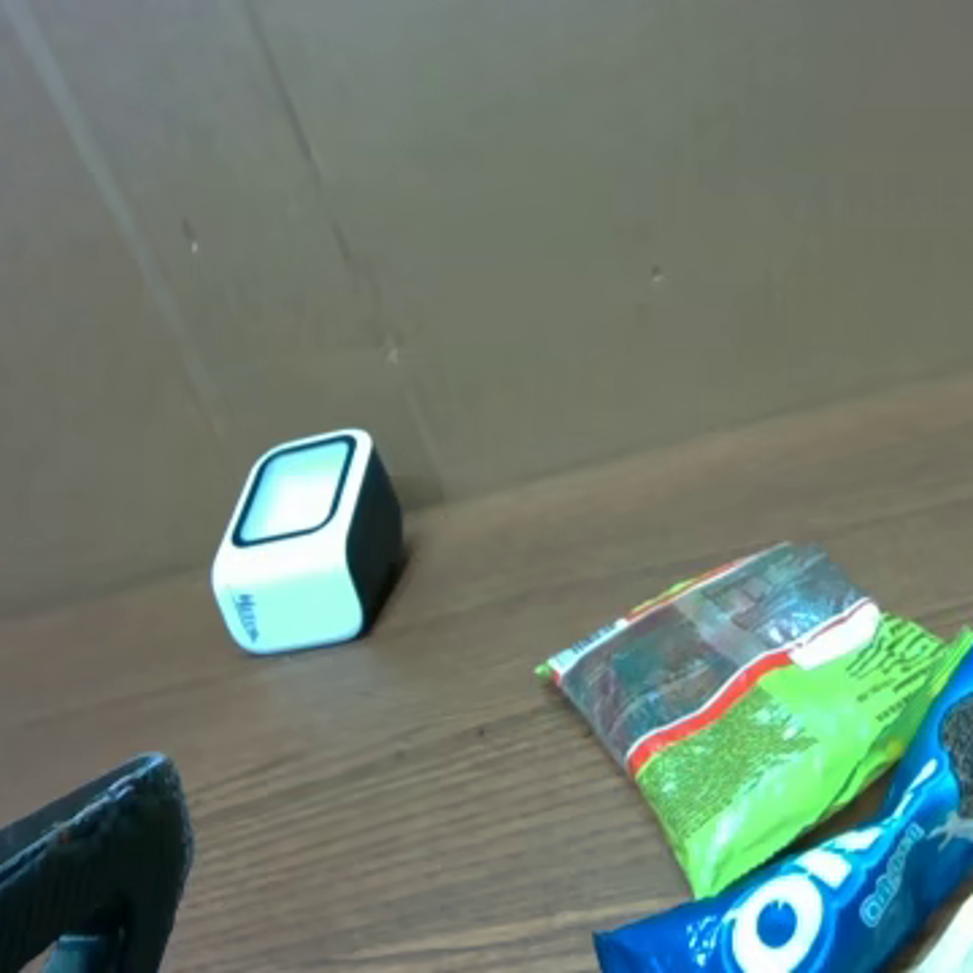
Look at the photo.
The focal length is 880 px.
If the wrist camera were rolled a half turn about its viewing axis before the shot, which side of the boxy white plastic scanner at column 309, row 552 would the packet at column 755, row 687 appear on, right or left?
left

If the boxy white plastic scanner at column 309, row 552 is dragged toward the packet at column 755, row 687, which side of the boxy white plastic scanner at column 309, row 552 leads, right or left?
right

